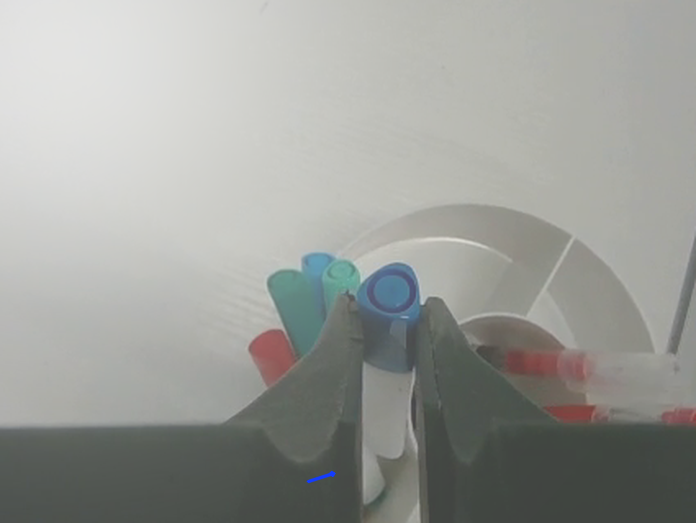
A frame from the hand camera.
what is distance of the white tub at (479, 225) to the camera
0.253 m
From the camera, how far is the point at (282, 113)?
0.337 m
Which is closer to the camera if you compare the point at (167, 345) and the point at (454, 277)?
the point at (454, 277)
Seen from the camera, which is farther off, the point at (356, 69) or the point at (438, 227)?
the point at (356, 69)
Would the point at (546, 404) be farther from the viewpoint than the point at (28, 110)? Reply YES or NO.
NO
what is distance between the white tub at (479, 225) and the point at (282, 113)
0.135 m
